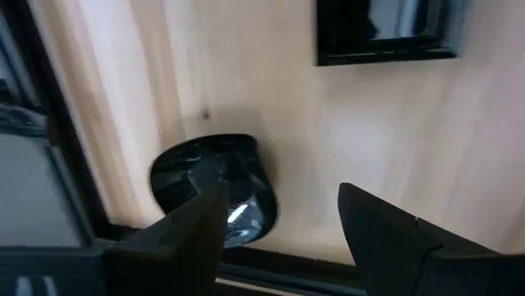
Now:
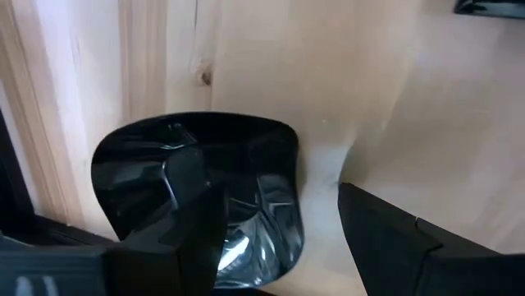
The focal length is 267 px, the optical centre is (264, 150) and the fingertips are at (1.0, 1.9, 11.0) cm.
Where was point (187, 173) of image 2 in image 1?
[205, 174]
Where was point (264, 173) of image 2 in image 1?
[250, 166]
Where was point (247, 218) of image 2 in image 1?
[244, 200]
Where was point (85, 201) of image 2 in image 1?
[143, 207]
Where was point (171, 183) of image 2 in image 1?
[197, 182]
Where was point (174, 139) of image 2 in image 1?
[193, 154]
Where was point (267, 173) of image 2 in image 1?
[251, 166]
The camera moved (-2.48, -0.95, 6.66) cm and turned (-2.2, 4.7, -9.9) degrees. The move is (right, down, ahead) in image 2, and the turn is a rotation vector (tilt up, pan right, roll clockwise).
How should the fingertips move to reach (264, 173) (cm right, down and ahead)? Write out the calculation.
Same point in image 1: (250, 166)
Lens distortion: small
Without the rotation = (250, 166) rotated by (2.2, -4.7, 9.9) degrees = (226, 151)
Parallax in x = 226 - 264 = -38 px
Pixels from centre = 226 - 264 = -38 px
Depth = (focal length * move right - pixels from centre * move ahead) / parallax = (267 * (-2.48) - (-38) * 6.66) / (-38) = (-662.16 - (-253.08)) / (-38) = -409.08 / (-38) = 10.8 cm
Right of the camera = (x - centre x) * depth / focal length = (264 - 264) * 10.8 / 267 = 0.0 cm
Down from the camera = (y - centre y) * depth / focal length = (173 - 150) * 10.8 / 267 = 0.9 cm
Offset = (right, down, depth) - fingertips = (0.0, 0.9, 10.8) - (1.0, 1.9, 11.0) = (-1.0, -1.0, -0.2) cm
Between the fingers? yes
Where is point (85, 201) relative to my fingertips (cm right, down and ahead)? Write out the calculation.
Same point in image 1: (143, 207)
Lens distortion: small
Without the rotation = (143, 207) rotated by (2.2, -4.7, 9.9) degrees = (109, 174)
Parallax in y = 174 - 201 = -27 px
Pixels from centre = 174 - 150 = 24 px
Depth = (focal length * move down - pixels from centre * move ahead) / parallax = (267 * (-0.95) - 24 * 6.66) / (-27) = (-253.65 - 159.84) / (-27) = -413.49 / (-27) = 15.3 cm
Right of the camera ~ -10.4 cm
Down from the camera ~ 3.0 cm
Offset = (right, down, depth) - fingertips = (-10.4, 3.0, 15.3) - (1.0, 1.9, 11.0) = (-11.4, 1.1, 4.3) cm
Between the fingers? no
